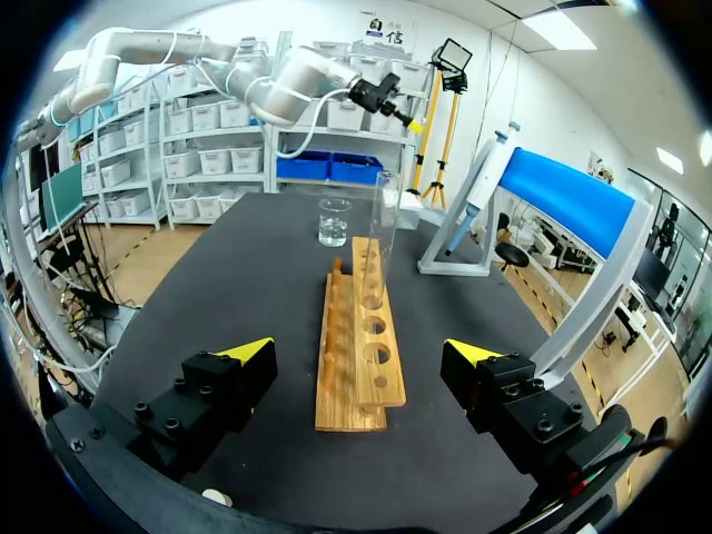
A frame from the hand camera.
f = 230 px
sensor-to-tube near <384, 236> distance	18.3 cm
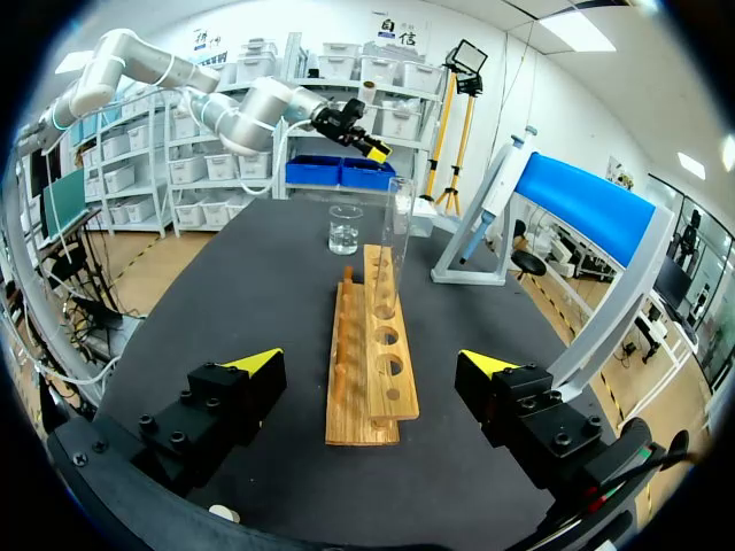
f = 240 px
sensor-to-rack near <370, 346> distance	19.1 cm
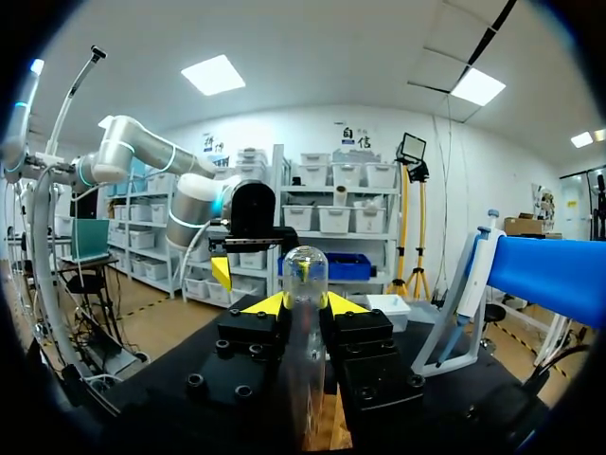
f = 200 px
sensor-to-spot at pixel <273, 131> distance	244.2 cm
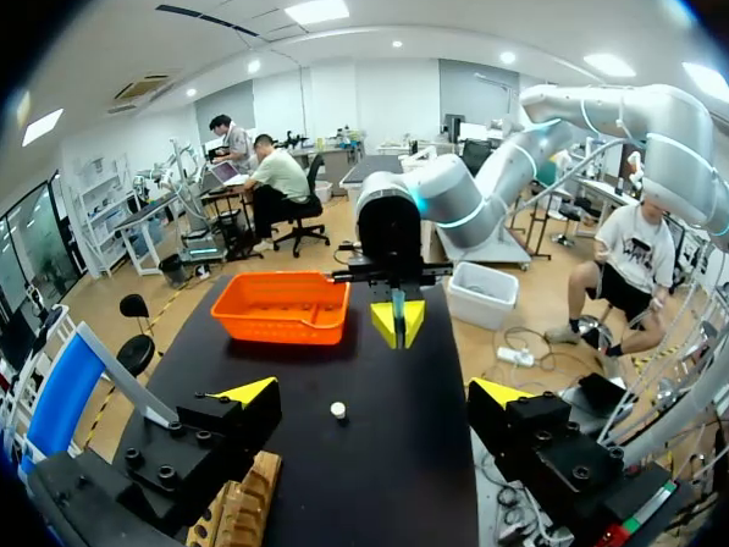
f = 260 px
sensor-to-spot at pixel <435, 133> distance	447.8 cm
